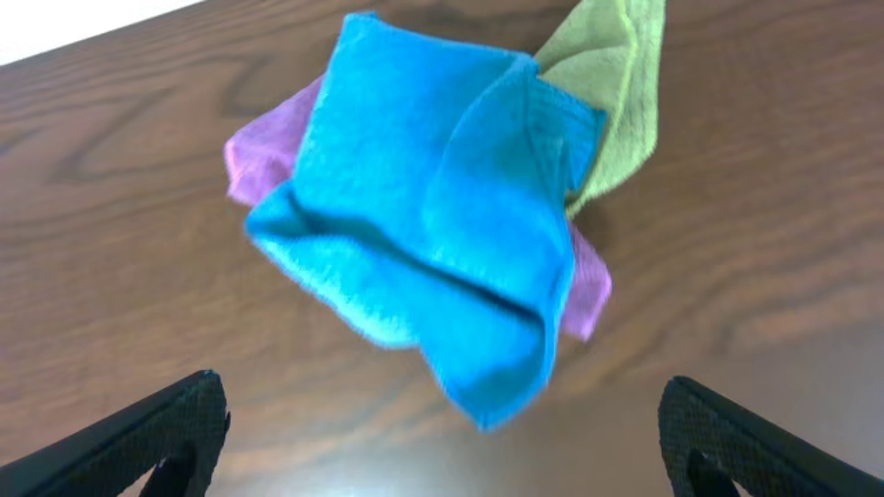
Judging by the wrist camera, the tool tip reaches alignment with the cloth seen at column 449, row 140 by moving up.
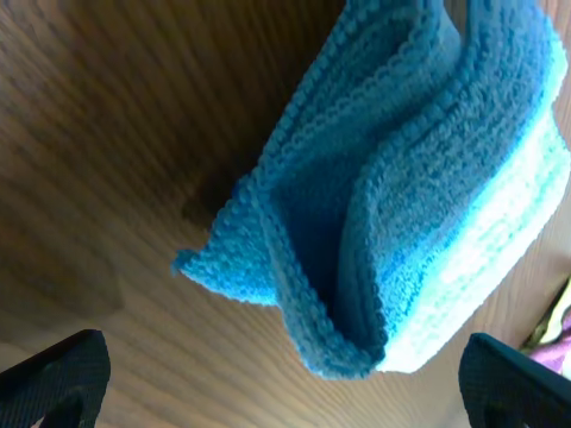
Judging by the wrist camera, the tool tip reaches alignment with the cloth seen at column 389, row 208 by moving up.
